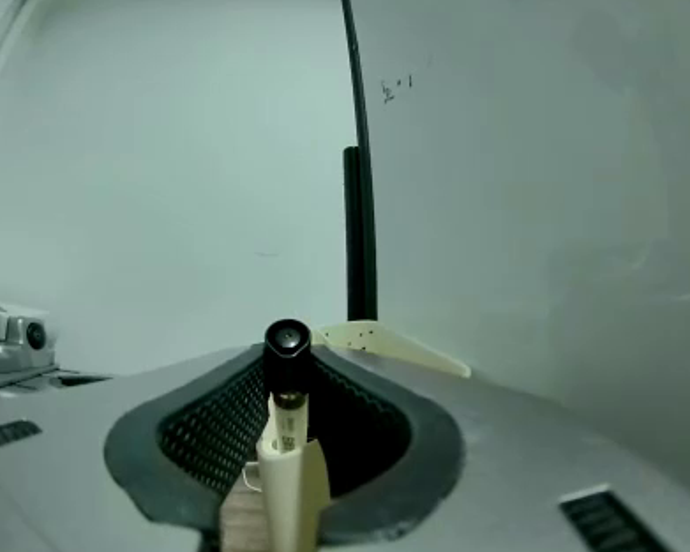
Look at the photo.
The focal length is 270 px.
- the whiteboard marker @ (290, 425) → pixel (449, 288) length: 11.5 cm
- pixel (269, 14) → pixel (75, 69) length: 141.7 cm
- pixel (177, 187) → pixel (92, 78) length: 102.0 cm
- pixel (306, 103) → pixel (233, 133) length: 47.5 cm
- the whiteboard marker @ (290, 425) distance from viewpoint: 13.3 cm
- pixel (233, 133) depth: 120.6 cm
